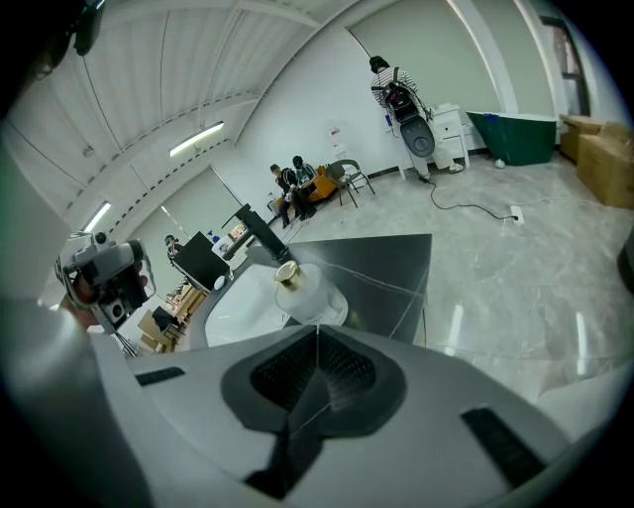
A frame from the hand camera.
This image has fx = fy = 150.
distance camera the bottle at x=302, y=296 ~0.5 ft
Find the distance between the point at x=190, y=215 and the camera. ~10.3 ft
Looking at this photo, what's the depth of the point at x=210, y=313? ~1.6 ft
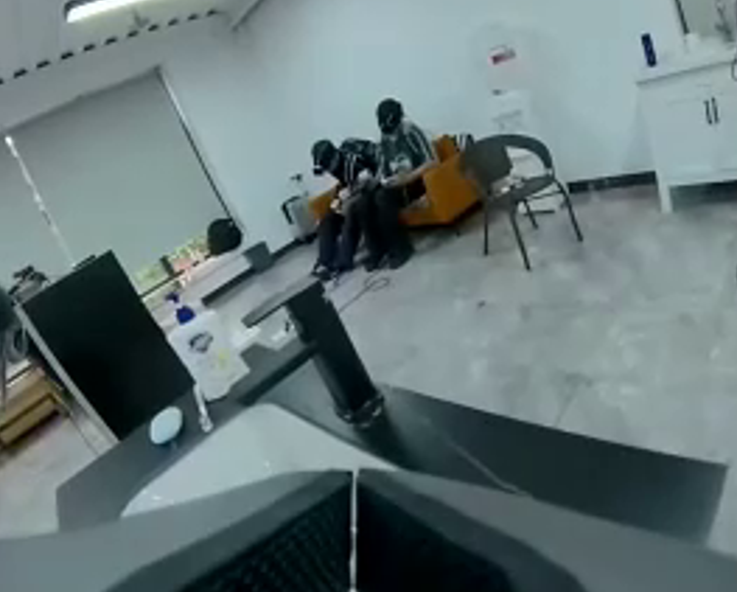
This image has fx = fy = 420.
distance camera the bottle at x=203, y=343 ~2.2 ft
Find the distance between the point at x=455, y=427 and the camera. ~1.4 ft
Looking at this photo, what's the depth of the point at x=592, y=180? ~8.7 ft
